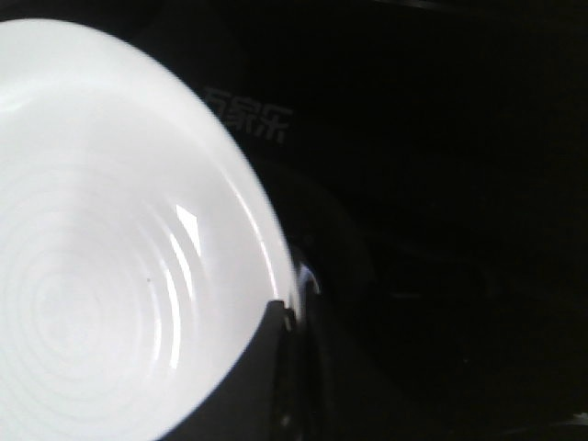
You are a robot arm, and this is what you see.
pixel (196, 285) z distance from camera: 13.6 cm
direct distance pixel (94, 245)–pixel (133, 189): 2.2 cm
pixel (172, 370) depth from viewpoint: 13.8 cm
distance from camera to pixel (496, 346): 15.2 cm
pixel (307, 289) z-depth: 15.2 cm
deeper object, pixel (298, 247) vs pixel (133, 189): Pixel (298, 247)
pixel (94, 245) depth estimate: 14.3 cm
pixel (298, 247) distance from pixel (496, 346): 7.4 cm
